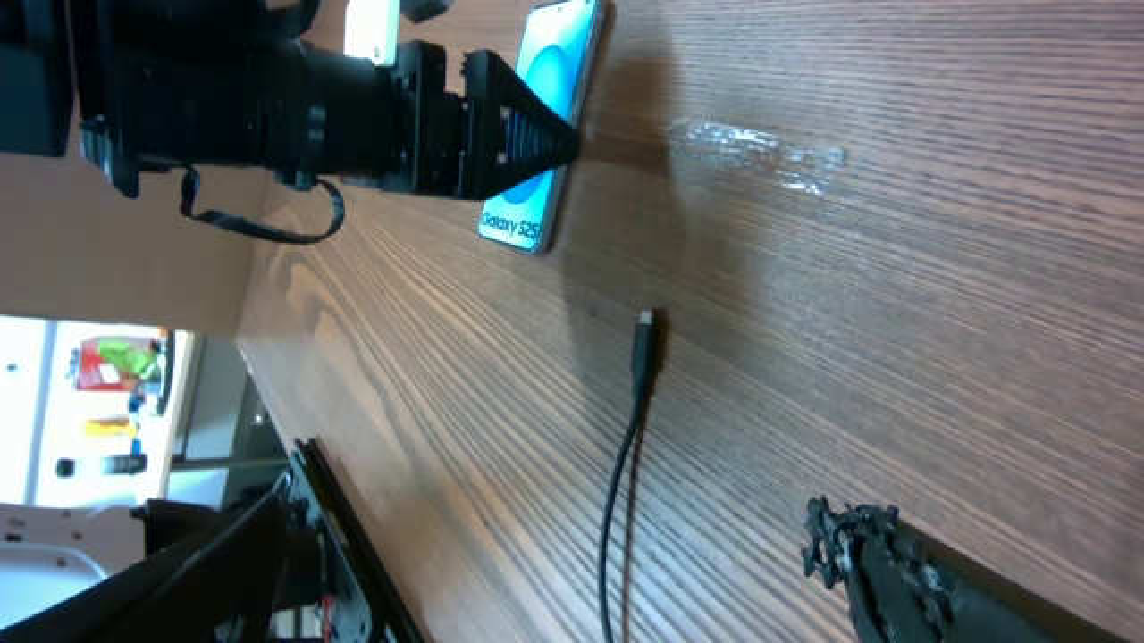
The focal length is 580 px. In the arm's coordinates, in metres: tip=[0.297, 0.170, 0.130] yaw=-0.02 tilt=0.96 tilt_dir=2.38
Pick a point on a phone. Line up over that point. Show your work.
Phone: at (562, 25)
Spot straight below the gripper: (876, 473)
Gap right in the picture ~ -0.151 m
Gap up in the picture ~ 0.240 m
Picture right, in the arm's axes = (cos(yaw), sin(yaw)) = (cos(-0.02), sin(-0.02)) = (1.000, -0.020)
Picture up, in the arm's axes = (-sin(yaw), cos(yaw)) = (0.020, 1.000)
Move = gap right * picture right + gap up * picture up = -0.151 * (1.000, -0.020) + 0.240 * (0.020, 1.000) = (-0.146, 0.243) m
Goal = tip + move = (0.297, 0.170) + (-0.146, 0.243) = (0.151, 0.413) m
Distance to move = sqrt((-0.146)**2 + 0.243**2) = 0.283 m
Already lined up (within 0.02 m)? 0.283 >= 0.02, so no
